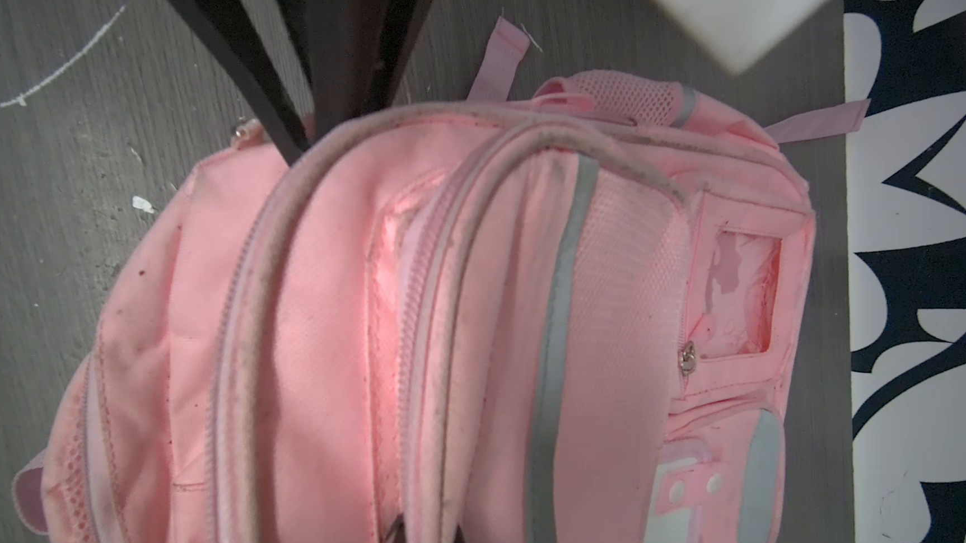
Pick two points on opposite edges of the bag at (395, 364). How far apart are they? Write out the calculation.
Real size ~ 37.4 cm
Opposite edges: (80, 365), (791, 363)
Apparent size = sqrt((791 - 80)**2 + (365 - 363)**2) = 711 px
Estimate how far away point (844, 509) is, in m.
0.395
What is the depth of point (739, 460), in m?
0.232
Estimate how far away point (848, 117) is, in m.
0.359
